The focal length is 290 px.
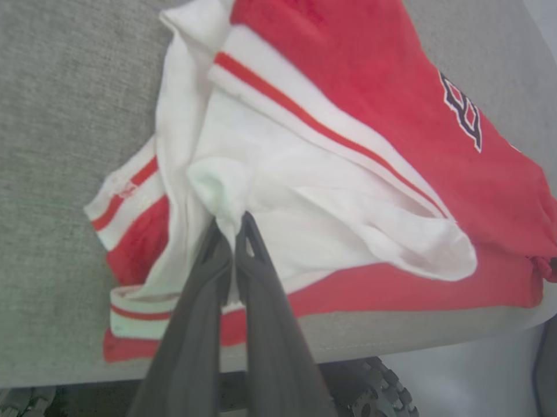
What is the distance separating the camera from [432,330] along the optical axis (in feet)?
0.818

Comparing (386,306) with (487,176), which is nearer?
(386,306)

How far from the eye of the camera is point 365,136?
158 millimetres

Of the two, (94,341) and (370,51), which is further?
(370,51)

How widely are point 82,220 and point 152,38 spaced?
0.231 ft

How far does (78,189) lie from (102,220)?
1.3cm

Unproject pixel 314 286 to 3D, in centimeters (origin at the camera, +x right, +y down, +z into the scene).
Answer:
(1.9, 4.2, 15.7)

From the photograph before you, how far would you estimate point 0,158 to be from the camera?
0.240ft

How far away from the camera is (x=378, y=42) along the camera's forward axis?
0.149 m

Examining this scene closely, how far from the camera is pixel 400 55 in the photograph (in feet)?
0.530

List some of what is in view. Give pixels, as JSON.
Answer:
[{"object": "knobby dark tyre", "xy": [372, 383]}]

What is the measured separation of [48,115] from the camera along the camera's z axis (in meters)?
0.079

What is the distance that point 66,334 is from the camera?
88 millimetres

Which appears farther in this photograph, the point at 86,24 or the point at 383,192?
the point at 383,192

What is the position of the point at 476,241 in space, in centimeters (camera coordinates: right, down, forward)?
(15.4, 2.5, 23.8)

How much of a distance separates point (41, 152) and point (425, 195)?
0.201 m

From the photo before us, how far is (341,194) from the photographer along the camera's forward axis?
0.148m

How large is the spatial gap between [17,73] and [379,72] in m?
0.161
